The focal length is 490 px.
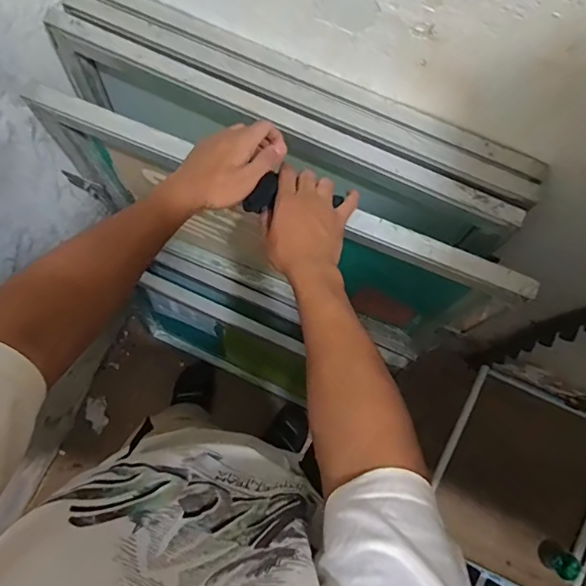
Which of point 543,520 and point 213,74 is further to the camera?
point 543,520

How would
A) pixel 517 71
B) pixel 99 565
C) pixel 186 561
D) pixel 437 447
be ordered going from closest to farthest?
1. pixel 99 565
2. pixel 186 561
3. pixel 517 71
4. pixel 437 447

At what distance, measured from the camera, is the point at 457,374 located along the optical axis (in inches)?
56.37

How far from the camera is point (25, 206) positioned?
0.836 m

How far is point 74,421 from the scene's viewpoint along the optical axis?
4.478 ft

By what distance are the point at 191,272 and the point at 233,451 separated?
0.585 meters

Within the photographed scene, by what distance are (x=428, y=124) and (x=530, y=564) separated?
129.0cm

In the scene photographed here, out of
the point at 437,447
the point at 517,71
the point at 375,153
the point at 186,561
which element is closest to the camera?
the point at 186,561

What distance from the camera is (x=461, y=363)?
143.9 centimetres

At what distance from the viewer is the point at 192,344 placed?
1.429 m

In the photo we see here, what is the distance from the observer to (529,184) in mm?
611

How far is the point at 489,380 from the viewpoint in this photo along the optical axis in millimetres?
1431

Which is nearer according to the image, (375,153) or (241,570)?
(241,570)

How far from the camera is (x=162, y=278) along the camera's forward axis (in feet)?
3.541

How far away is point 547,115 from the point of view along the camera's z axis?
0.548m

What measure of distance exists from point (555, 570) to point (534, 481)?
22.7cm

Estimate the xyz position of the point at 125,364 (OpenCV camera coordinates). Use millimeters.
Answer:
(-493, 211, 1440)

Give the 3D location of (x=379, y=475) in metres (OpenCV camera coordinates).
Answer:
(0.060, 0.127, 0.341)

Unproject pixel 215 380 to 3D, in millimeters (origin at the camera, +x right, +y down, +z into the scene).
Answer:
(-228, 255, 1437)

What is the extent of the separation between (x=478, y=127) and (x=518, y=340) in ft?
2.200

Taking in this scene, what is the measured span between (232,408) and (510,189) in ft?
3.375

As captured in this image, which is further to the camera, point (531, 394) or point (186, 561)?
point (531, 394)

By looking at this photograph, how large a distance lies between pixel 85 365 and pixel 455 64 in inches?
48.12
